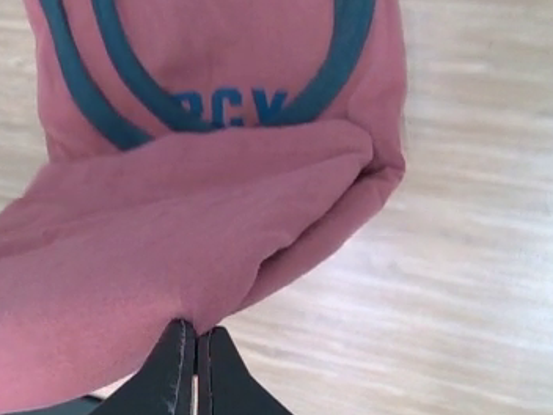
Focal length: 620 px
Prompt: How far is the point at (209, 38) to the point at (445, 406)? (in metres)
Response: 0.250 m

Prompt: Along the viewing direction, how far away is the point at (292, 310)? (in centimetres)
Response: 36.8 cm

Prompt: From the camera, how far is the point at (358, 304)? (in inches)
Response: 14.1 in

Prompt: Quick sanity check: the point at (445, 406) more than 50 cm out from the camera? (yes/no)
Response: no

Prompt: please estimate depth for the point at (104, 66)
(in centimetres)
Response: 36.7 cm

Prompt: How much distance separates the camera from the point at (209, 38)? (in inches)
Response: 14.0 in

